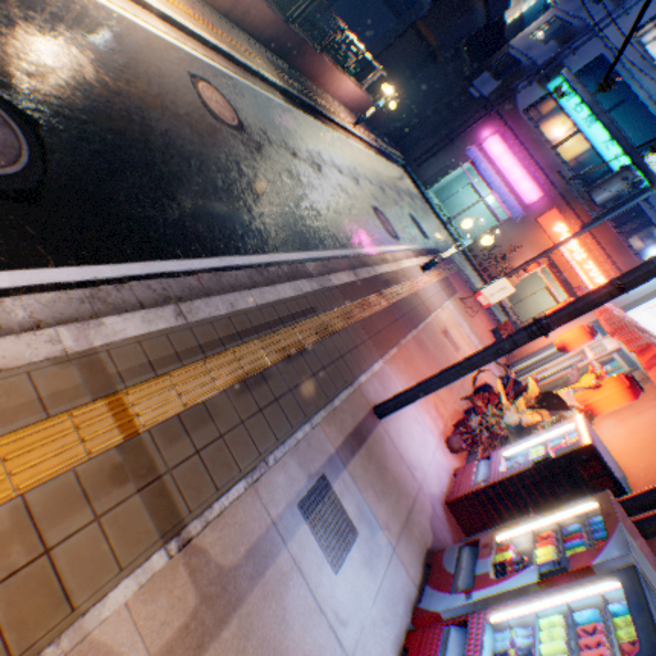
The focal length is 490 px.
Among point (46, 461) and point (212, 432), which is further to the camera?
point (212, 432)

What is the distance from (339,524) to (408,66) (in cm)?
2676

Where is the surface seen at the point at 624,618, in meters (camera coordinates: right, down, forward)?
(2.08, 2.04, 3.98)

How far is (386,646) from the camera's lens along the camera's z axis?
184 inches

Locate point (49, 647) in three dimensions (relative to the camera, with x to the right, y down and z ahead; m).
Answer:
(-1.38, 1.55, 2.46)

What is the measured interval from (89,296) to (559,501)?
6.08 m

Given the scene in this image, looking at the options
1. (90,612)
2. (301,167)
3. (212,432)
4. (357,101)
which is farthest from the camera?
(357,101)

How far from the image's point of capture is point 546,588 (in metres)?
4.59

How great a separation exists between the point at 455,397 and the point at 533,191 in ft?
73.1

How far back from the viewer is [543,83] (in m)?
27.4

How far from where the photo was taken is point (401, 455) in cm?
700

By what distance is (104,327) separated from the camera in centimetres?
369

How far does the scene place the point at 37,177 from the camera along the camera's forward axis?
414cm

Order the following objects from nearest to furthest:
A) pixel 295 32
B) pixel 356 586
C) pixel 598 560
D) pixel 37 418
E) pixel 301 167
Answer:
pixel 37 418 < pixel 598 560 < pixel 356 586 < pixel 301 167 < pixel 295 32

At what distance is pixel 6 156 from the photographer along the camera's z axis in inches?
156

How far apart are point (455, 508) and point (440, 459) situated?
97 cm

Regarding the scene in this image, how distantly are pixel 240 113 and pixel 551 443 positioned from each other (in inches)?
328

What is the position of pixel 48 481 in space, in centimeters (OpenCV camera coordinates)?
(-163, 88, 280)

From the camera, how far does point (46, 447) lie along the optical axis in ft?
9.44

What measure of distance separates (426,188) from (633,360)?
21.7 metres

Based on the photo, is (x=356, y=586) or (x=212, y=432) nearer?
(x=212, y=432)

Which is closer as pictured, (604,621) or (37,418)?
(37,418)

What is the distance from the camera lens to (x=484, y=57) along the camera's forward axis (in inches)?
1654
